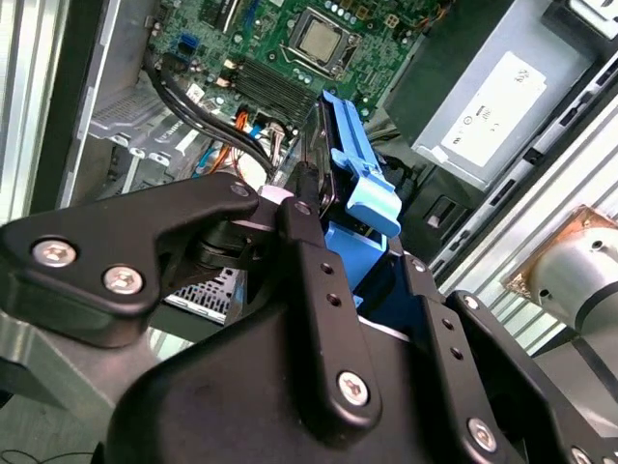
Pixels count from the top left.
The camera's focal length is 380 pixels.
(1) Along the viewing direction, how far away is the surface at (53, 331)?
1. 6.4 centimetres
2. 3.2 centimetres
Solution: 1
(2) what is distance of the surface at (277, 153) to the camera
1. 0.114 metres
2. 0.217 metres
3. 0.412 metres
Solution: 3
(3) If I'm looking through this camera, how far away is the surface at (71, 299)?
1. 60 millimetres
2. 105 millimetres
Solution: 1
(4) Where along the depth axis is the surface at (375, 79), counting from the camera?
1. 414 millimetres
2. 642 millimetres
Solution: 1
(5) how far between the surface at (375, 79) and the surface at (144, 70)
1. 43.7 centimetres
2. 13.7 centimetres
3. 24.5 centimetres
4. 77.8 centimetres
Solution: 3
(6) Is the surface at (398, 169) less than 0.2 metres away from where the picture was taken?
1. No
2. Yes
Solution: 1
